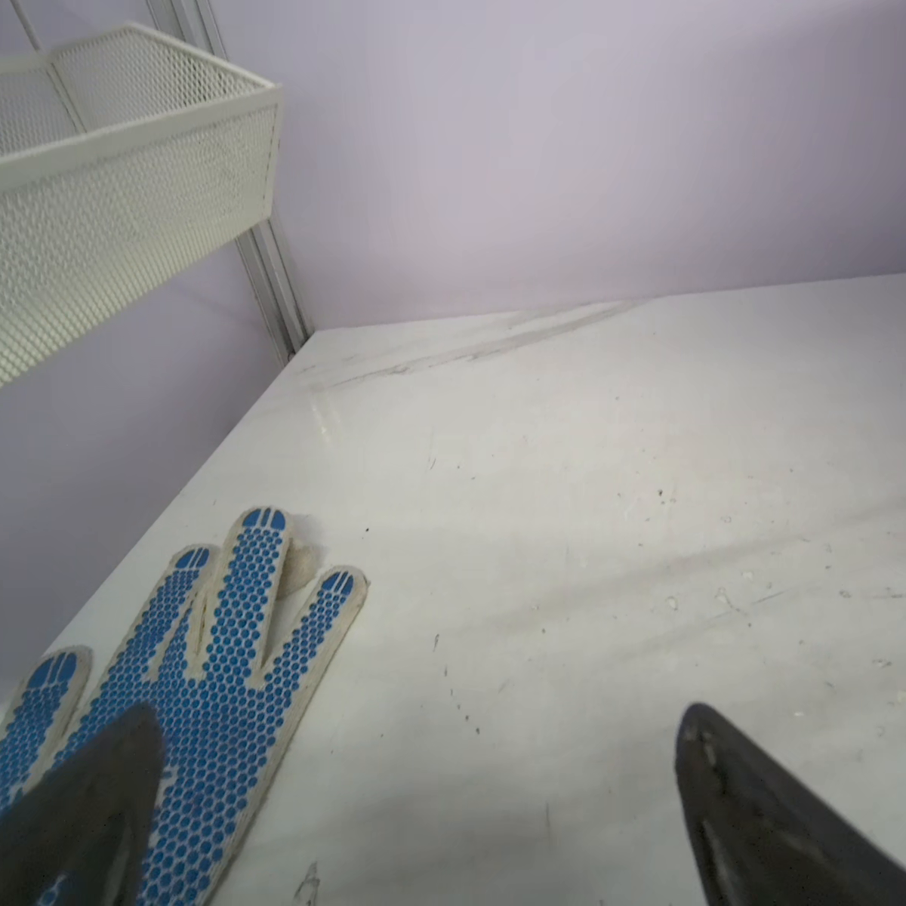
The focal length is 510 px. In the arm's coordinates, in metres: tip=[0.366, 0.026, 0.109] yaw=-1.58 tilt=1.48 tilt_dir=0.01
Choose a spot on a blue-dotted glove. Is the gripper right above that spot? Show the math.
Blue-dotted glove: at (229, 693)
Where the gripper would land: below the image
Gap right in the image ≈ -0.098 m
Gap up in the image ≈ 0.076 m
Image right, in the arm's axes = (cos(yaw), sin(yaw)) = (cos(-1.58), sin(-1.58)) = (-0.009, -1.000)
Image up, in the arm's axes = (-sin(yaw), cos(yaw)) = (1.000, -0.009)
Move = gap right × image right + gap up × image up = -0.098 × (-0.009, -1.000) + 0.076 × (1.000, -0.009) = (0.077, 0.097) m
Target = tip + move = (0.366, 0.026) + (0.077, 0.097) = (0.443, 0.123) m
Length of the move = √(0.077² + 0.097²) = 0.124 m
Lined up (within 0.02 m)? 0.124 ≥ 0.02, so no
